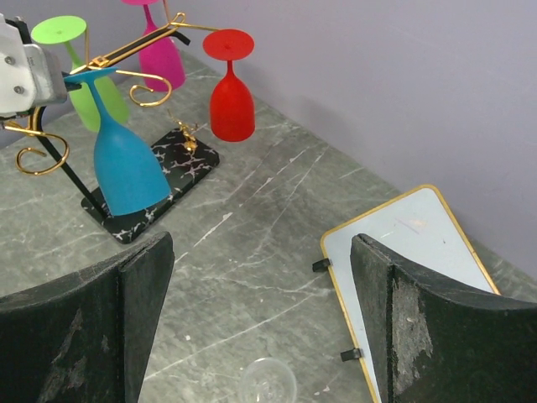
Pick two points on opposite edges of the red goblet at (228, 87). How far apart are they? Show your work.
True size ≈ 17.9 cm
Edge pixels: (228, 29), (229, 141)
Size in pixels = √((229 − 228)² + (141 − 29)²) = 112 px
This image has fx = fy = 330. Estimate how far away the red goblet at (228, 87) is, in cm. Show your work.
Depth = focal length × true size ÷ size in pixels = 330 × 17.9 ÷ 112 = 52.7 cm
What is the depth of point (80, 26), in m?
0.478
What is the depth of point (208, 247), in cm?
60.8
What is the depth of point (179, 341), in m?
0.520
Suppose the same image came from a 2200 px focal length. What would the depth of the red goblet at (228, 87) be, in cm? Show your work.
Depth = focal length × true size ÷ size in pixels = 2200 × 17.9 ÷ 112 = 351.6 cm
